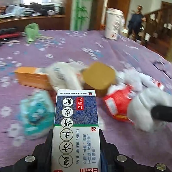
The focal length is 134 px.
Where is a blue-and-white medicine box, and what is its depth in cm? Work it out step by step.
Pixel: (76, 134)
Edge pixels: (53, 134), (99, 134)
Apparent size = 99 - 53 = 46 px
Real size: about 3.4 cm
Distance from the camera = focal length * real size / apparent size = 134 * 3.4 / 46 = 9.9 cm
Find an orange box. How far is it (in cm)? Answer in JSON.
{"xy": [31, 78], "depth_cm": 26.4}
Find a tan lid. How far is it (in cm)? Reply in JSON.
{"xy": [99, 78], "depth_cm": 26.6}
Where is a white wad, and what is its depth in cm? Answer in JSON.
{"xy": [148, 106], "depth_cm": 14.6}
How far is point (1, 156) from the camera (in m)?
0.157
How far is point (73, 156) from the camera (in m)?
0.086
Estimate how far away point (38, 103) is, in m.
0.204
